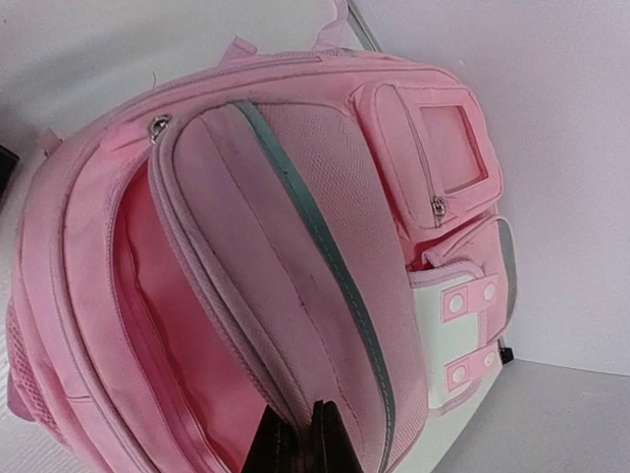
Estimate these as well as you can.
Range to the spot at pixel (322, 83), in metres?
0.204m from the camera.
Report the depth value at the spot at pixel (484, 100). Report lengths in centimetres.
It's about 38.6cm away.
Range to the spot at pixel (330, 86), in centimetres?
It's about 20.7cm away.
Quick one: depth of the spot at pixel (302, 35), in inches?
Close to 14.4in.
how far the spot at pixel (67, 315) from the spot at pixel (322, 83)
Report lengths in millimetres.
It comes to 187mm.
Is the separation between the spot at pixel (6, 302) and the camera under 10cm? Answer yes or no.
No.
